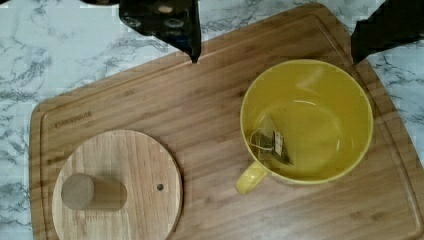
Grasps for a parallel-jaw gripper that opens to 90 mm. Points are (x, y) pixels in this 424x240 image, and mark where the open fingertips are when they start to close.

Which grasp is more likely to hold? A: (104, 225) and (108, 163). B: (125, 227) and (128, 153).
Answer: A

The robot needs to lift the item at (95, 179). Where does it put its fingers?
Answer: [[87, 223], [104, 166]]

